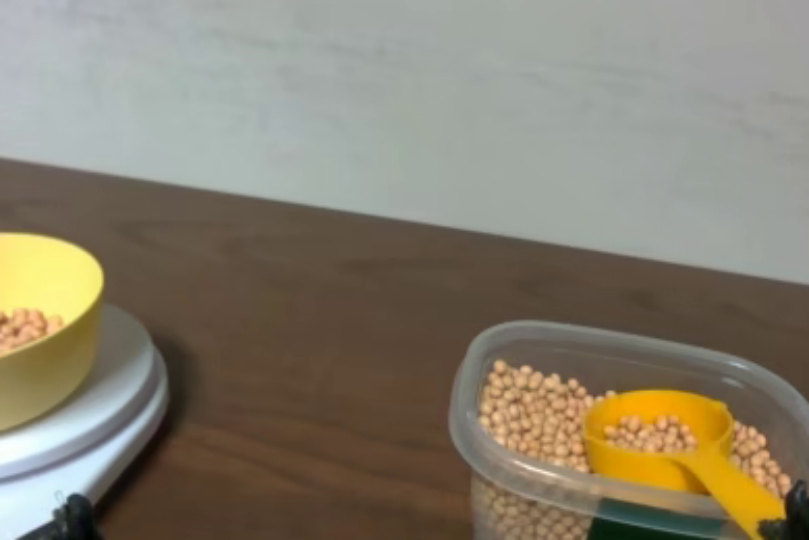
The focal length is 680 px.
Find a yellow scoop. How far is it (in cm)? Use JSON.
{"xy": [689, 470], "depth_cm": 26.8}
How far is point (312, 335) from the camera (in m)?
0.450
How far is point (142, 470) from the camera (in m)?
0.334
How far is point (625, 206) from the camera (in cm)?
58.2
